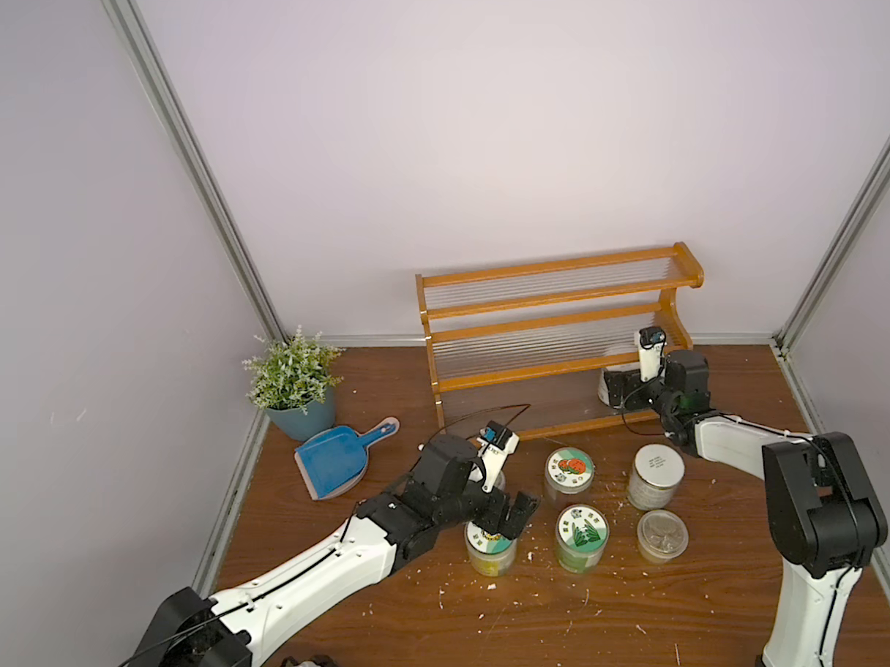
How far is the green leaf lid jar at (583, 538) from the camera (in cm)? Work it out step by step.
True span ≈ 11.2 cm
Edge pixels: (583, 504), (583, 573)
Span in pixels = 573 - 504 = 69 px
Focal length ≈ 530 px
Depth = focal length · true span / span in pixels = 530 · 11.2 / 69 = 86.0 cm
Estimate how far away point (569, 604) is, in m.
0.853
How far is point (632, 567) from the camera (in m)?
0.898
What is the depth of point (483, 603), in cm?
86.1
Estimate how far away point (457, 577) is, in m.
0.887
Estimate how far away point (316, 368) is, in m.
0.987
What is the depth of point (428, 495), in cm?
63.5
